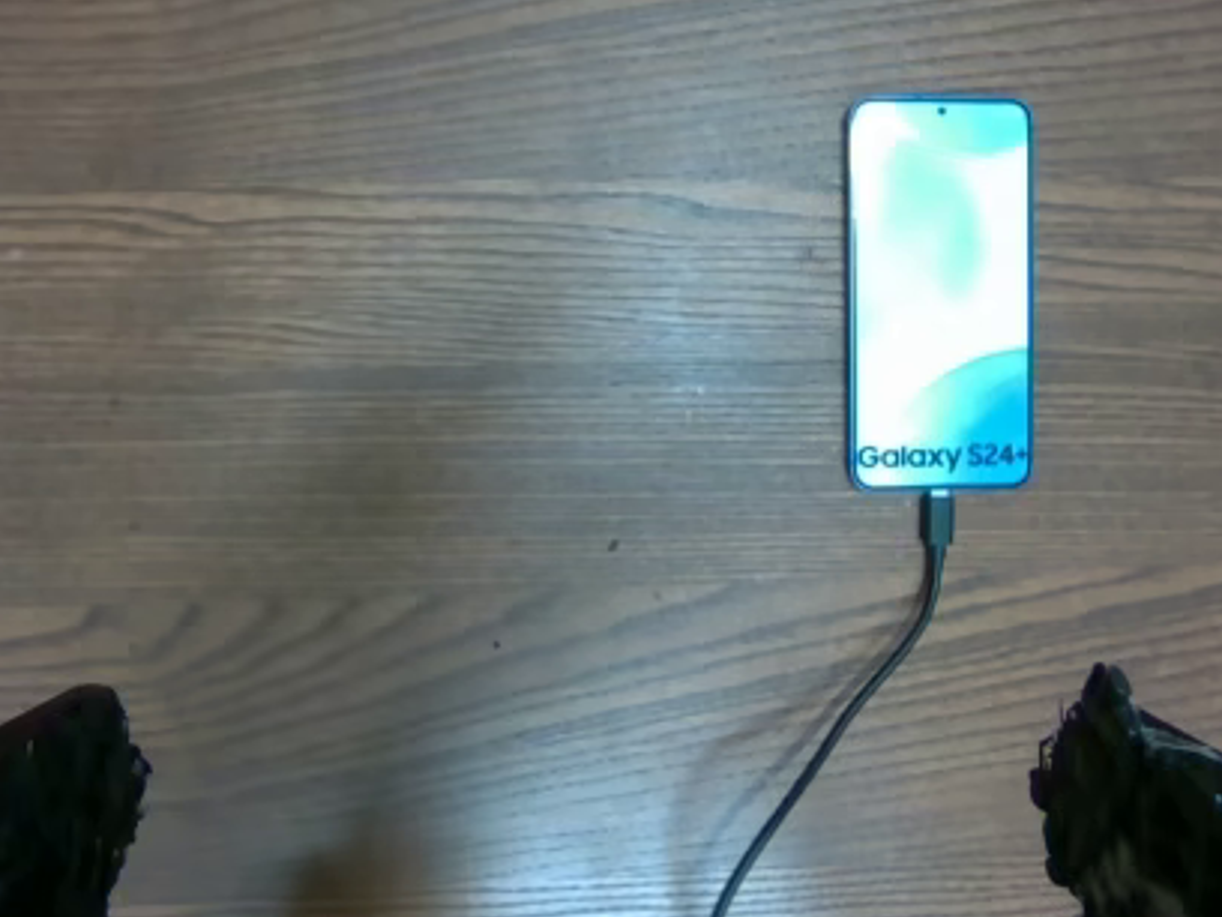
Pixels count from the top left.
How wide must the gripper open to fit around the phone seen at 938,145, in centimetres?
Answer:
8 centimetres
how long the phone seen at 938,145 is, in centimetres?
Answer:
Roughly 16 centimetres at its longest.
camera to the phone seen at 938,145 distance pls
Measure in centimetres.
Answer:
That's 39 centimetres.
